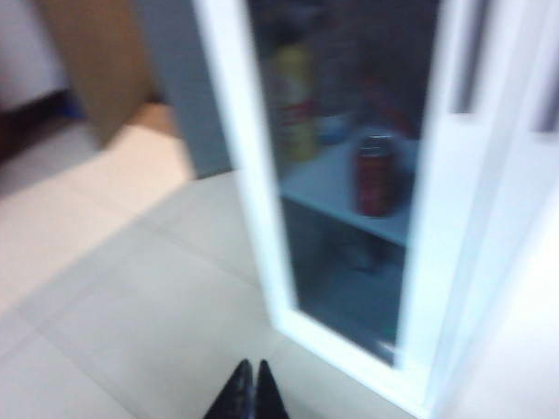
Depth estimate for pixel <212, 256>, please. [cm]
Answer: Its depth is about 128.3 centimeters.
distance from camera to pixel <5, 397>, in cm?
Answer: 102.7 centimeters or so.
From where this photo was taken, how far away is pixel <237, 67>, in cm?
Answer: The camera is 57.0 centimeters from pixel <237, 67>.
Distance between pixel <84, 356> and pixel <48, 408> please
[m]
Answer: Around 0.135 meters, point to point.
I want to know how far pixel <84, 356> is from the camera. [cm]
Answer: Maybe 108.3 centimeters.
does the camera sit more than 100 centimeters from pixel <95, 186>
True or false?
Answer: true
